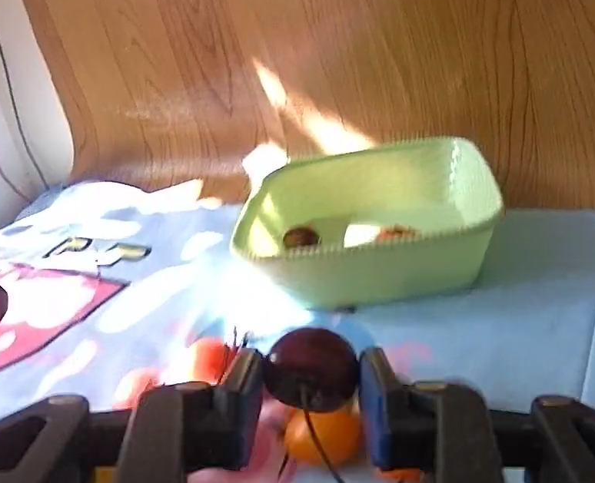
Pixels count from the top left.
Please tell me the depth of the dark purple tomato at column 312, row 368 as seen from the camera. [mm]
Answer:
139
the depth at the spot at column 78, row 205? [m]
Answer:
0.640
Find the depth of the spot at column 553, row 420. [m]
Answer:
0.079
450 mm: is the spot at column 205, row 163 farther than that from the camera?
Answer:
yes
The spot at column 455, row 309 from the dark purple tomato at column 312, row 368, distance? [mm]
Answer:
218
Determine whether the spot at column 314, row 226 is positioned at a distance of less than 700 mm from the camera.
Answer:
yes
